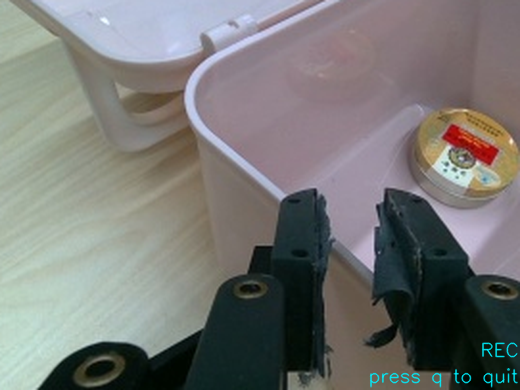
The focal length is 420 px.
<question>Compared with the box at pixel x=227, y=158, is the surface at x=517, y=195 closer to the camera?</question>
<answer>no</answer>
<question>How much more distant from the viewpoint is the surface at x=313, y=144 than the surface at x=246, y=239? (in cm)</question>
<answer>about 7.8 centimeters</answer>
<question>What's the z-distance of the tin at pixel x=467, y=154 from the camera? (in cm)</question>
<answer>about 25.4 centimeters</answer>
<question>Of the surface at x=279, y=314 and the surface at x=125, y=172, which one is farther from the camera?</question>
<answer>the surface at x=125, y=172</answer>
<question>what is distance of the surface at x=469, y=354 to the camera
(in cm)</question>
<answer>about 6.7 centimeters</answer>
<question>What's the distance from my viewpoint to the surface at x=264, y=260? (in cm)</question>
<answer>about 9.0 centimeters</answer>
